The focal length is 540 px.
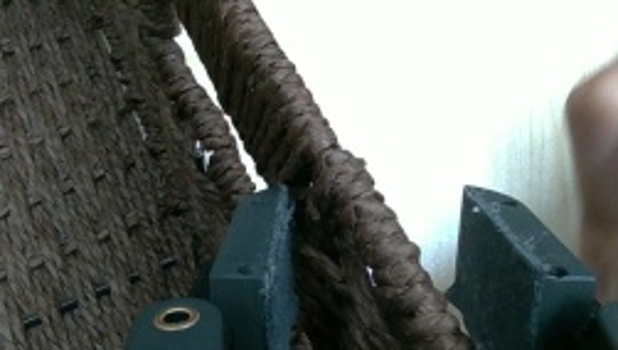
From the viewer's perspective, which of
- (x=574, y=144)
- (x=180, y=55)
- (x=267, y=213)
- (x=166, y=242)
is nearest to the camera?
(x=267, y=213)

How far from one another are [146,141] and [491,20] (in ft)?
0.666

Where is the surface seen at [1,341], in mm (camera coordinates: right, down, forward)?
(-103, 56, 180)

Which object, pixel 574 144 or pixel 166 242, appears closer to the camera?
pixel 574 144

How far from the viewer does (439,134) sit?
256mm

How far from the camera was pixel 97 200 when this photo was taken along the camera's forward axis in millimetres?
212

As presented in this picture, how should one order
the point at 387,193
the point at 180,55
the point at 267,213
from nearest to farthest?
the point at 267,213
the point at 180,55
the point at 387,193

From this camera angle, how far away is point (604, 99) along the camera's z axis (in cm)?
11.0

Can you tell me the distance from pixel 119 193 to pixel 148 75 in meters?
0.049

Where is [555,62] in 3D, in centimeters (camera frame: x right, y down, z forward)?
(13.7, -6.2, 29.3)

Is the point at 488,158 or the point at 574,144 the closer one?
the point at 574,144

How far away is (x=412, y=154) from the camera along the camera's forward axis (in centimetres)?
24.7

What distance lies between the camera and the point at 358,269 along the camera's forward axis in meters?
0.086

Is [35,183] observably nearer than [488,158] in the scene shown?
Yes

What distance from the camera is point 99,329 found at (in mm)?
187

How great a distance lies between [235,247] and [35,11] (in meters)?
0.227

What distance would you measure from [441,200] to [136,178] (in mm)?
130

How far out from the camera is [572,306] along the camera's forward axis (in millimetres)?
70

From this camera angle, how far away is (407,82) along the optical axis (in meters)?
0.271

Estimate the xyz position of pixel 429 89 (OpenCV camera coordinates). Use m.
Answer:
(0.061, -0.043, 0.270)

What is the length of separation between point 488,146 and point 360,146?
0.064m

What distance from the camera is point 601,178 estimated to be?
114 millimetres

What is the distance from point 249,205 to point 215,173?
0.206ft
